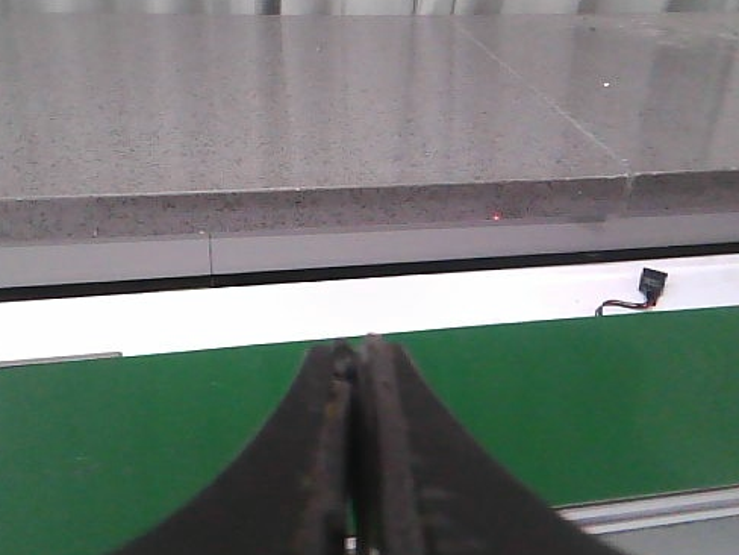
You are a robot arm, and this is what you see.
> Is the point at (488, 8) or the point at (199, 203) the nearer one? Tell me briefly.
The point at (199, 203) sits closer.
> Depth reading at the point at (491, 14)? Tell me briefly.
122.4 cm, roughly.
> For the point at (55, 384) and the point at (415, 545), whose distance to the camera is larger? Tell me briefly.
The point at (55, 384) is more distant.
